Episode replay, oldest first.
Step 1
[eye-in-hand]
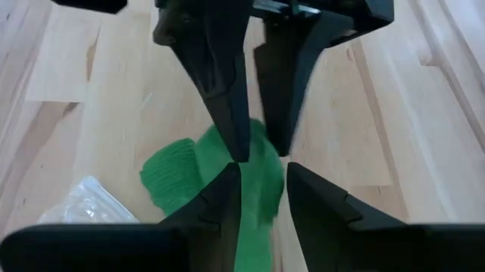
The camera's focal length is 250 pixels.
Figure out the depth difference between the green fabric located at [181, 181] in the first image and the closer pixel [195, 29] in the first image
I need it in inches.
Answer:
Approximately 1.4 inches.
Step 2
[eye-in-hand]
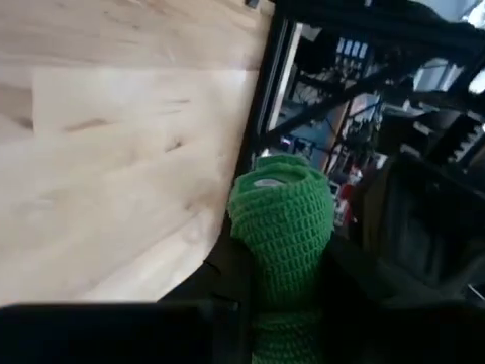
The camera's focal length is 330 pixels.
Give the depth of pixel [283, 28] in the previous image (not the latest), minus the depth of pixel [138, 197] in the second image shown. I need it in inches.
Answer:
-8.4 inches.
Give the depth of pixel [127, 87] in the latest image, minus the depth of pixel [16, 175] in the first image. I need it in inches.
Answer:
3.8 inches.
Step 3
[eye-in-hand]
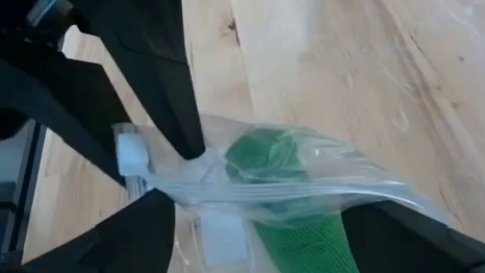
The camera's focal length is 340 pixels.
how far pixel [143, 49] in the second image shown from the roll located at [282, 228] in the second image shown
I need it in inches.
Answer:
Approximately 9.4 inches.
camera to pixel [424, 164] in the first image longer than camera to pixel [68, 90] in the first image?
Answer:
Yep.
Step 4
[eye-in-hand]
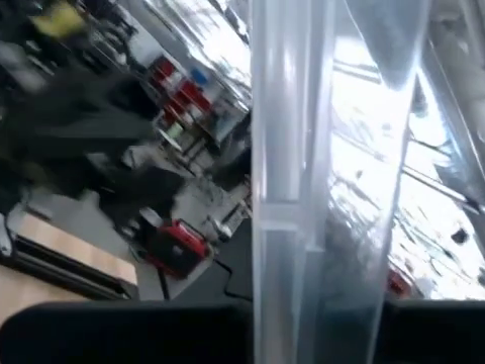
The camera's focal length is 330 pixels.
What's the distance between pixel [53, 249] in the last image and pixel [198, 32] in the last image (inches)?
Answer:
Approximately 172.2 inches.
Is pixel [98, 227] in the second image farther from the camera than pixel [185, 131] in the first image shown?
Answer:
Yep.
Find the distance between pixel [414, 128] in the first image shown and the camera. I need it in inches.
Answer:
Approximately 9.7 inches.
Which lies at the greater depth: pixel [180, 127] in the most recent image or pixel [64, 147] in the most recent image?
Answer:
Pixel [180, 127] in the most recent image.
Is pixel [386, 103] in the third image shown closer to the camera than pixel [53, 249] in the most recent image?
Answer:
Yep.
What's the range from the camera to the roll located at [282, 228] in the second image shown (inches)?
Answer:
Approximately 3.2 inches.
